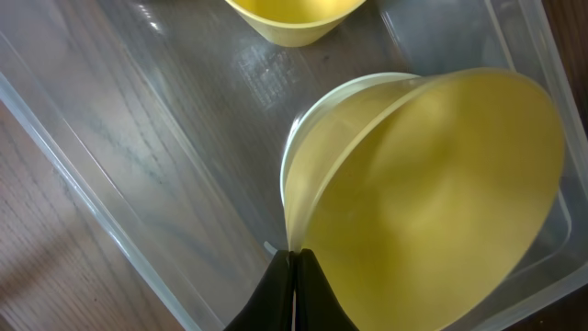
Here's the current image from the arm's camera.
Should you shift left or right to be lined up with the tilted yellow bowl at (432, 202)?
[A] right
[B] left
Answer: A
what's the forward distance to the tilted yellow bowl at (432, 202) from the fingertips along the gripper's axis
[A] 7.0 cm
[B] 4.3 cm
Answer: A
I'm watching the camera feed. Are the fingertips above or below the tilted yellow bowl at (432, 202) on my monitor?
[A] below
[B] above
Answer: A
